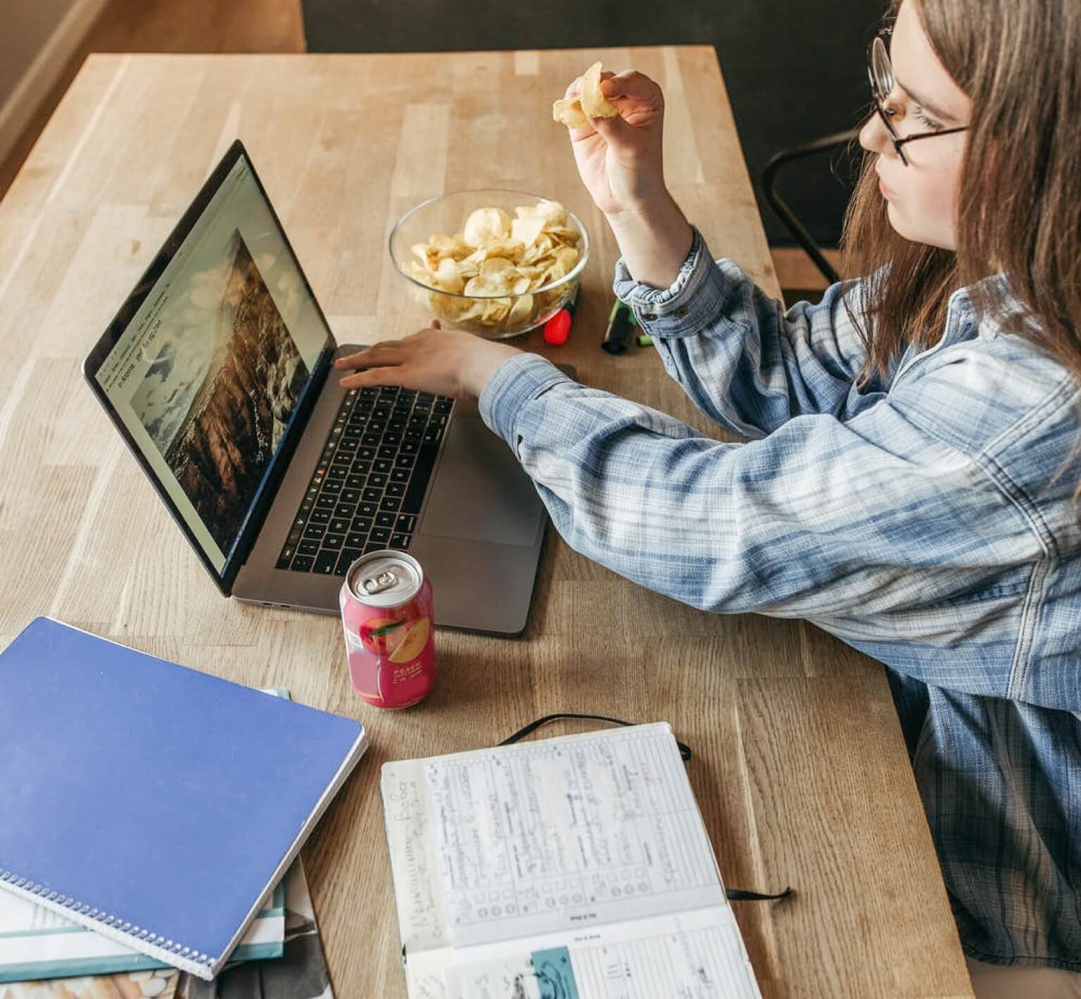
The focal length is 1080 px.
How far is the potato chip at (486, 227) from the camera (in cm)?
127.3
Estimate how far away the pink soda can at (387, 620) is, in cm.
79.8
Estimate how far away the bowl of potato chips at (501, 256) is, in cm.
123.0
